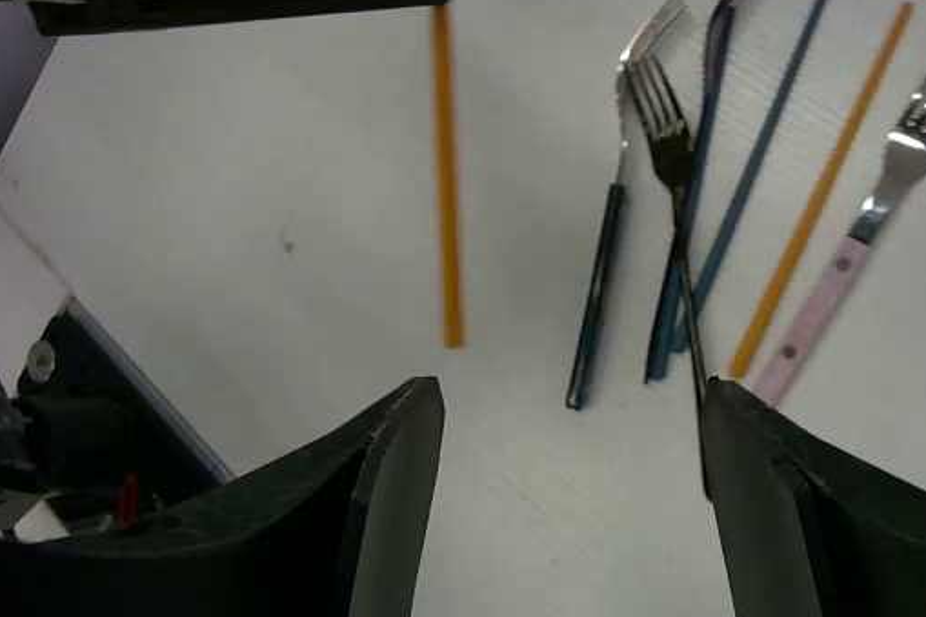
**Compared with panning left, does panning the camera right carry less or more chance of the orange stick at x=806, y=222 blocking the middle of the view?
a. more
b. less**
a

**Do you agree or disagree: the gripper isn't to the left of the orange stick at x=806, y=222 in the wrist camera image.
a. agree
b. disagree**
b

